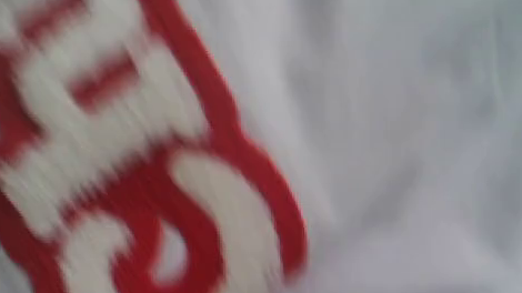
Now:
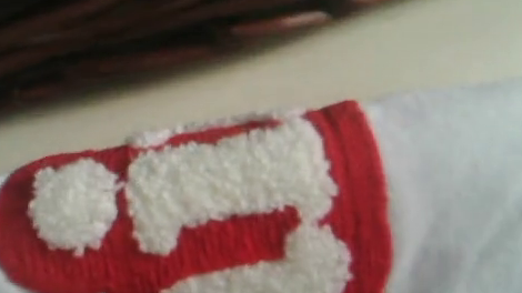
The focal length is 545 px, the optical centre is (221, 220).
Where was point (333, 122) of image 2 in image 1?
out of view
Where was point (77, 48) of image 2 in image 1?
out of view
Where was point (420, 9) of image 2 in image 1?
out of view
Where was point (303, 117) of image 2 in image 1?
out of view
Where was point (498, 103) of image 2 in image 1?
out of view
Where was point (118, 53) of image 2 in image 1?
out of view
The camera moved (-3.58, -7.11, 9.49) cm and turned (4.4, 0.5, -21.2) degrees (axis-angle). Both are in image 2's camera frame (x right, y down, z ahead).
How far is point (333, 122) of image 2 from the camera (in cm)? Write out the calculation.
Same point in image 1: out of view, so can't triangulate
Estimated depth ≈ 12.8 cm
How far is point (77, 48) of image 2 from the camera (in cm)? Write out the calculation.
Same point in image 1: out of view, so can't triangulate
Estimated depth ≈ 13.2 cm
